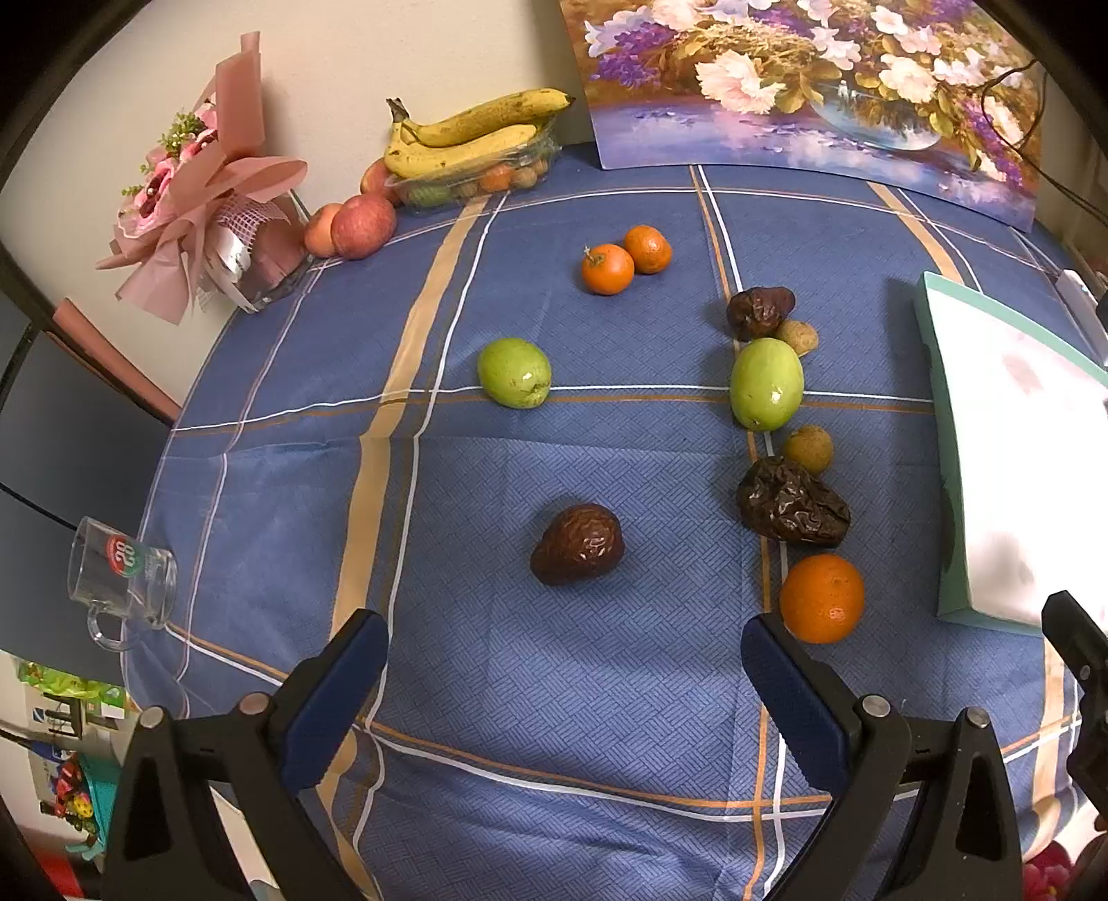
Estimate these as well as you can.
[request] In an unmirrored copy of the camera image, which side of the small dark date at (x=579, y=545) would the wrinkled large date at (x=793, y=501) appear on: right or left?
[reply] Right.
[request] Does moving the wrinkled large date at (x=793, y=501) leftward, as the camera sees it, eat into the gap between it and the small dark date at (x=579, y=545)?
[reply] Yes.
